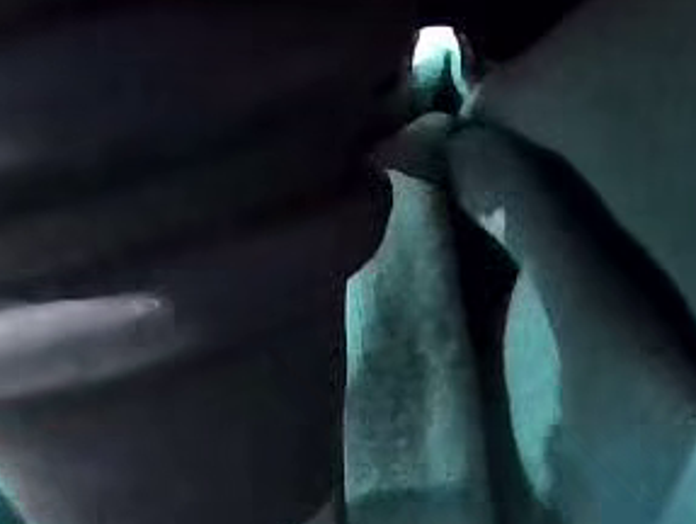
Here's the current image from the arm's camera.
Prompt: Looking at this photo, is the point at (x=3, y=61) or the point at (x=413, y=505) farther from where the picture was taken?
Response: the point at (x=413, y=505)

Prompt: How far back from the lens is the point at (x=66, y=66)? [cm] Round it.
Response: 5 cm

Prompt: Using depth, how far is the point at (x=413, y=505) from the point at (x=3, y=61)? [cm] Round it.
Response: 5 cm

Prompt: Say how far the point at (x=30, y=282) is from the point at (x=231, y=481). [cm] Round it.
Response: 2 cm

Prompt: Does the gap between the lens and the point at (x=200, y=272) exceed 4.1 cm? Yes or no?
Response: yes

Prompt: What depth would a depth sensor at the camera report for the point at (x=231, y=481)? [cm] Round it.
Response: 5 cm

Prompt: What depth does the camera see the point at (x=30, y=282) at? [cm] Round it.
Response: 5 cm

